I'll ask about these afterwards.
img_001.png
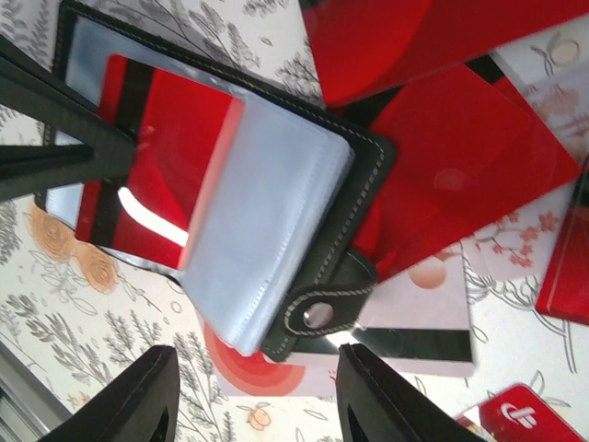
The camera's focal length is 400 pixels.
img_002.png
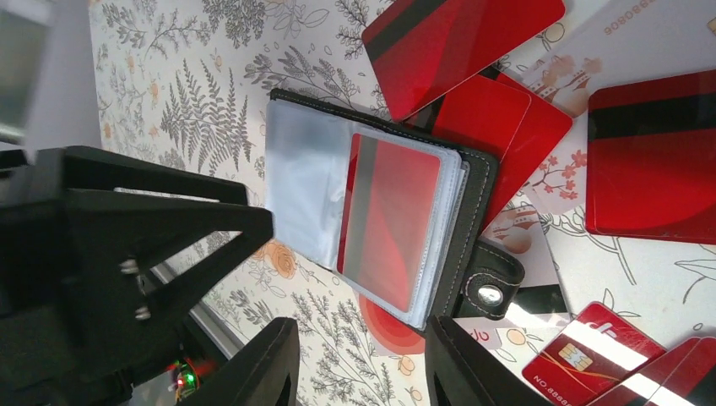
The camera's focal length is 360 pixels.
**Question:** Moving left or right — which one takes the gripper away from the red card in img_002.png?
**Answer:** left

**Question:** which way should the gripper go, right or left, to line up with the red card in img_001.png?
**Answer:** left

